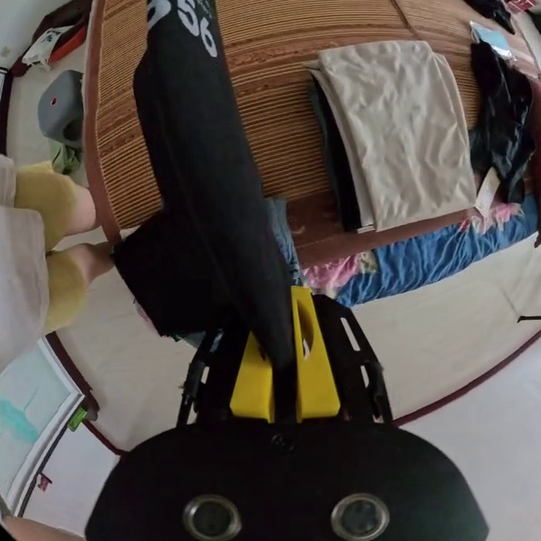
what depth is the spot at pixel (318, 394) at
Estimated at 62 millimeters.
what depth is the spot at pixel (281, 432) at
Estimated at 48 millimeters.
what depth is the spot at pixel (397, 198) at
Estimated at 322 millimeters.
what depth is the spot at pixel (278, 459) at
Estimated at 42 millimeters.
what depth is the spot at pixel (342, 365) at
Estimated at 71 millimeters.
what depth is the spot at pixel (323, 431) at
Estimated at 47 millimeters.
